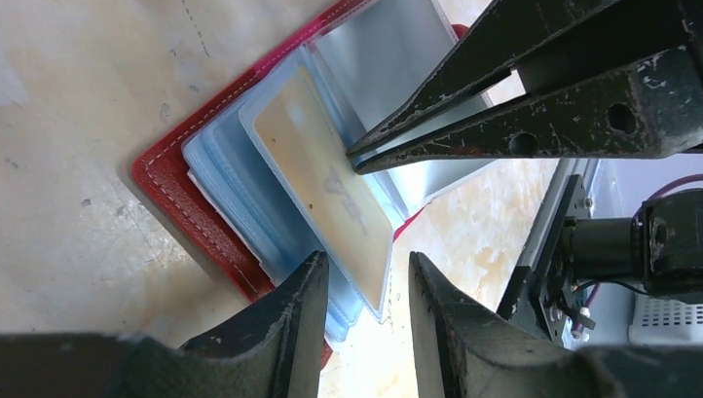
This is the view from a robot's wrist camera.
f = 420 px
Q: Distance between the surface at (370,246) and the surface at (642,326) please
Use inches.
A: 26.7 inches
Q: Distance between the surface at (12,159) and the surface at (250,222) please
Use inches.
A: 2.4 inches
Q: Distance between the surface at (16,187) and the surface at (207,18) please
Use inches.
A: 3.0 inches
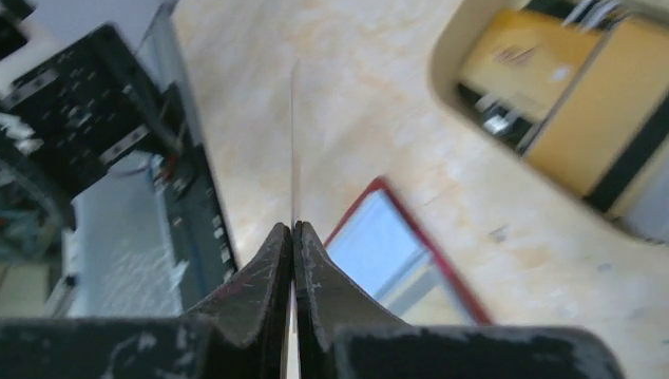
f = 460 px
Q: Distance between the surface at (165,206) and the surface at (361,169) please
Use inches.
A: 15.1 inches
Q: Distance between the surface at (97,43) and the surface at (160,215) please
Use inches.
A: 14.6 inches
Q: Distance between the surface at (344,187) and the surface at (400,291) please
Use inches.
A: 4.4 inches
